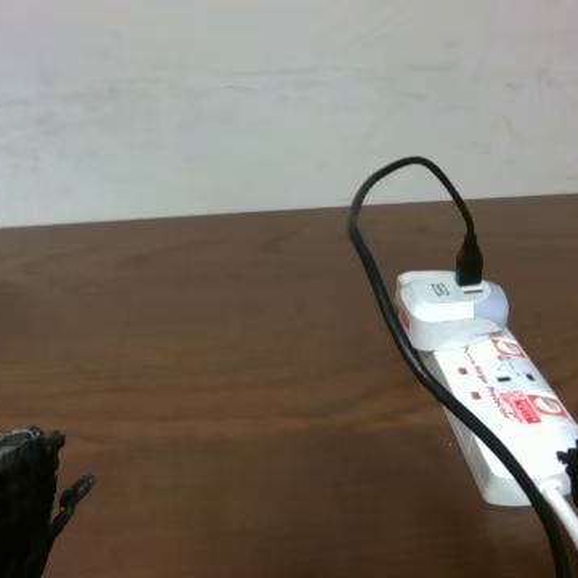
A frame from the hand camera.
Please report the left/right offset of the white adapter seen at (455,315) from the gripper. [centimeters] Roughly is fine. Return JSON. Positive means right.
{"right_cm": 10}

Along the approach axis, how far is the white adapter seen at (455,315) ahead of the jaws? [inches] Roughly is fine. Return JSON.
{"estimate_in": 9}

